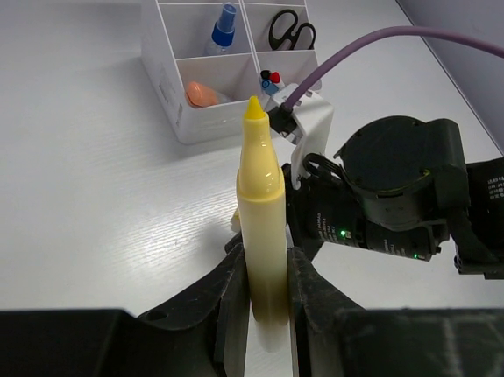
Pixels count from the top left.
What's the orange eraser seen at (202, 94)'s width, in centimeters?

That'd be about 2.2 cm.

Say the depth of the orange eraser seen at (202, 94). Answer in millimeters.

The orange eraser seen at (202, 94) sits about 346 mm away.

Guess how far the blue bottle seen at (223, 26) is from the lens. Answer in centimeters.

Roughly 35.5 cm.

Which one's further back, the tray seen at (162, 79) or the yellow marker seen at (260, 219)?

I think the tray.

